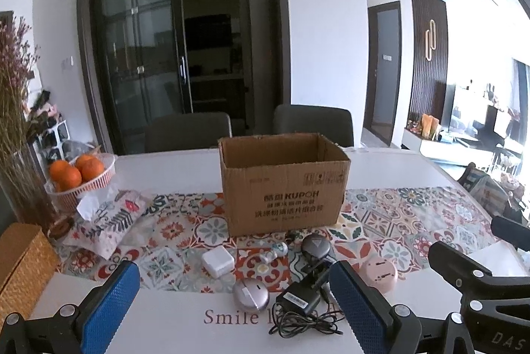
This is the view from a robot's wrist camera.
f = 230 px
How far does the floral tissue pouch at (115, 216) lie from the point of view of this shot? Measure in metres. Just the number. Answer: 0.442
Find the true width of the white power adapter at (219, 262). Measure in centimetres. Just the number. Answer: 4.8
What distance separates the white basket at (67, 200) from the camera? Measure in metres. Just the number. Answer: 0.521
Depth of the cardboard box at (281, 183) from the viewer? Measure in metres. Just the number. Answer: 0.388
